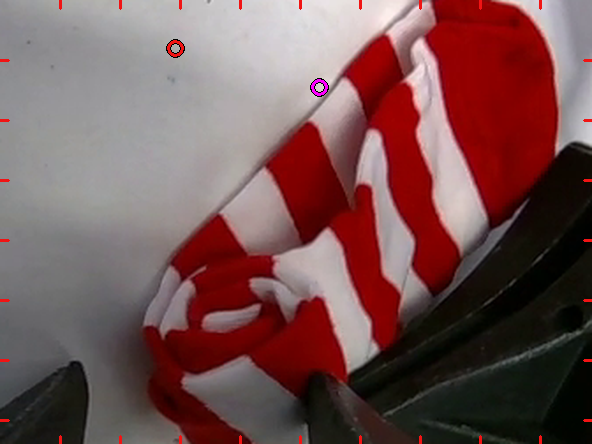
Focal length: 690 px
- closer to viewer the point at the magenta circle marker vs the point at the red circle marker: The point at the red circle marker
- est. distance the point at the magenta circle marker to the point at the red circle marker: 43 mm
